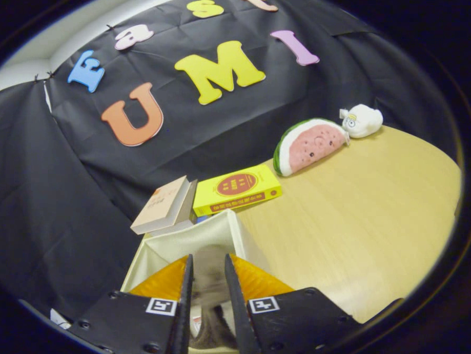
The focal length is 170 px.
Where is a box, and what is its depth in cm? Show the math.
Pixel: (248, 186)
Edge pixels: (194, 200), (276, 178)
Size in pixels = √((276 − 194)² + (200 − 178)²) = 85 px
Real size ≈ 26.8 cm
Depth = focal length × real size ÷ size in pixels = 170 × 26.8 ÷ 85 = 53.6 cm
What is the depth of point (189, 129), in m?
0.769
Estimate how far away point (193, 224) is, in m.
0.486
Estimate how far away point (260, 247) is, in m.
0.361
